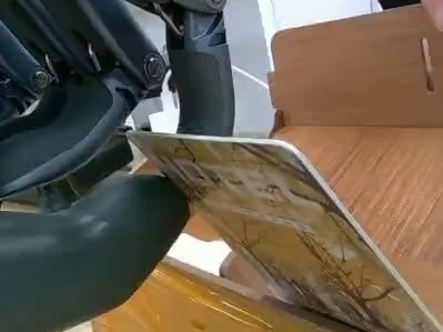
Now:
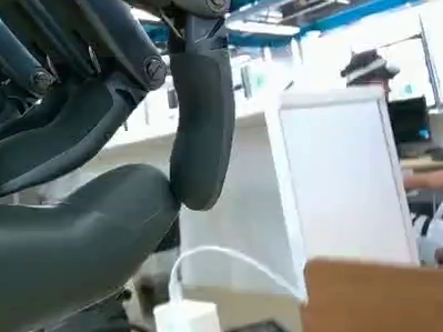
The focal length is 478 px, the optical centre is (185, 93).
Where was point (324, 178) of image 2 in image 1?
[304, 5]
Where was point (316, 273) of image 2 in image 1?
[283, 44]
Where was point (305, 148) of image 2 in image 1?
out of view
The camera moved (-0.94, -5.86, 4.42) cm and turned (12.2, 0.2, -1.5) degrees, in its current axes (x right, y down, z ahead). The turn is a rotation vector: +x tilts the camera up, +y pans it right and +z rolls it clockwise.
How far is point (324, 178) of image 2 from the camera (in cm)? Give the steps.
Match in image 1: (304, 5)
Lens distortion: small
With the camera's turn undone = (304, 5) rotated by (-12.2, -0.2, 1.5) degrees = (301, 111)
Parallax in y = 111 - 178 = -67 px
Pixels from centre = 111 - 93 = 18 px
Depth = (focal length * move down - pixels from centre * move ahead) / parallax = (478 * (-5.86) - 18 * 4.42) / (-67) = (-2801.08 - 79.56) / (-67) = -2880.64 / (-67) = 43.0 cm
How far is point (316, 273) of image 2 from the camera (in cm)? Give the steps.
Match in image 1: (283, 44)
Lens distortion: small
With the camera's turn undone = (283, 44) rotated by (-12.2, -0.2, 1.5) degrees = (281, 149)
Parallax in y = 149 - 273 = -124 px
Pixels from centre = 149 - 93 = 56 px
Depth = (focal length * move down - pixels from centre * move ahead) / parallax = (478 * (-5.86) - 56 * 4.42) / (-124) = (-2801.08 - 247.52) / (-124) = -3048.6 / (-124) = 24.6 cm
